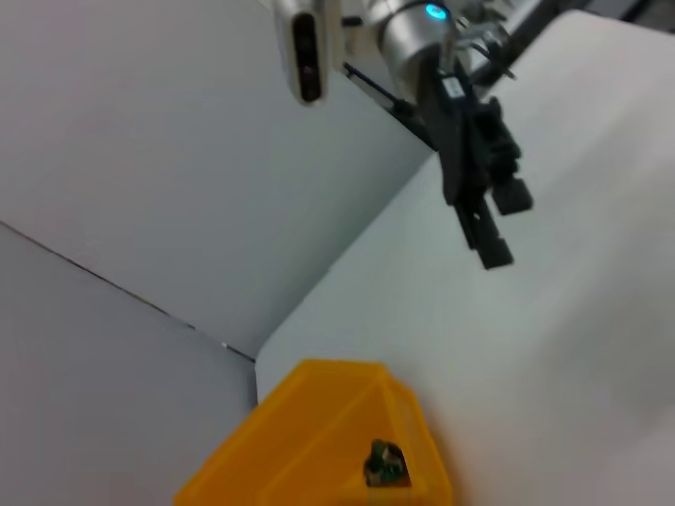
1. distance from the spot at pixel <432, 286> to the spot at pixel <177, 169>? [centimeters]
Roughly 36.6 cm.
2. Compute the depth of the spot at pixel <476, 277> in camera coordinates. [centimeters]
Roughly 60.7 cm.
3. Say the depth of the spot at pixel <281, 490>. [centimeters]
Roughly 57.9 cm.
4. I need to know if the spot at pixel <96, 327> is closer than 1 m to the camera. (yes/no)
Yes.
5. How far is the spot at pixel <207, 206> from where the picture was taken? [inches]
Roughly 33.2 in.
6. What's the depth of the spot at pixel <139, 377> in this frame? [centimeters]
Roughly 73.2 cm.
